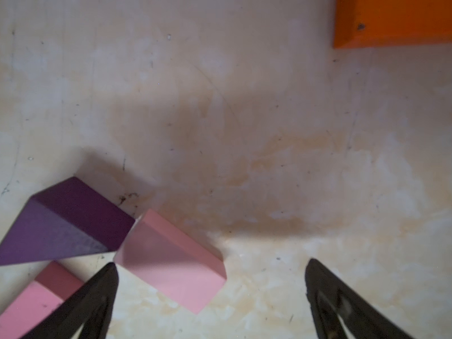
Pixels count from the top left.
sensor-to-orange block near [371, 23] distance	95 mm
the pink end block near [158, 252] longest visible dimension	61 mm
